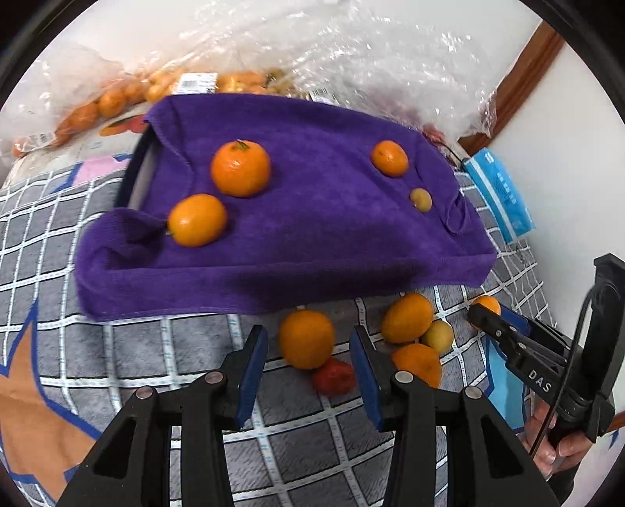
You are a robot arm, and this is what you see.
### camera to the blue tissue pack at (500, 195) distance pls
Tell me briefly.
Looks like 27.3 cm.

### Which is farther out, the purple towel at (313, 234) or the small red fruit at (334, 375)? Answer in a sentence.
The purple towel is the more distant one.

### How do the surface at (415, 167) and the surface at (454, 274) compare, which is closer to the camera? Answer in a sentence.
The surface at (454, 274) is closest.

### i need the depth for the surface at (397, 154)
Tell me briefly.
Close to 22.1 cm.

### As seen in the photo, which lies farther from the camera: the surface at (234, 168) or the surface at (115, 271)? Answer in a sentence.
My answer is the surface at (234, 168).

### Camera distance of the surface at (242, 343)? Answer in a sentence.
The camera is 13.1 cm from the surface at (242, 343).

